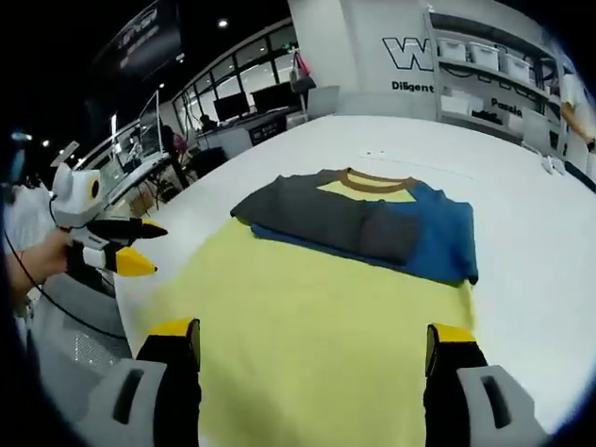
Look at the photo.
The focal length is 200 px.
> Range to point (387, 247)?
~7.9 in
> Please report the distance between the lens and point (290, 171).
~17.4 in
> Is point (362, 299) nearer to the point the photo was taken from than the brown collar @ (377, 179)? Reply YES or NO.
YES
